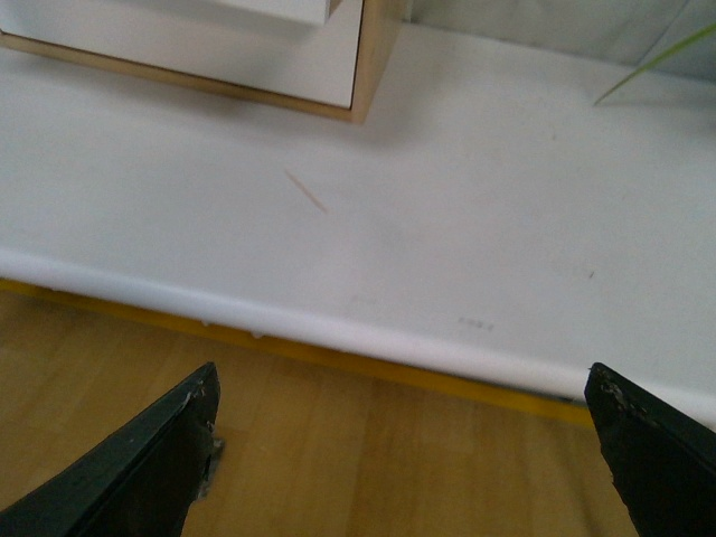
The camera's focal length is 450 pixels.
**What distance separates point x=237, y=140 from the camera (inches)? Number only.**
14

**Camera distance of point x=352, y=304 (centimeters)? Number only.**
26

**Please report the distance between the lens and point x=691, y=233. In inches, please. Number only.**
14

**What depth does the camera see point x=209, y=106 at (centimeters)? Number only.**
38

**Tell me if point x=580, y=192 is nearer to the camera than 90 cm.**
yes

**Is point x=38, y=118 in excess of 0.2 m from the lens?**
yes

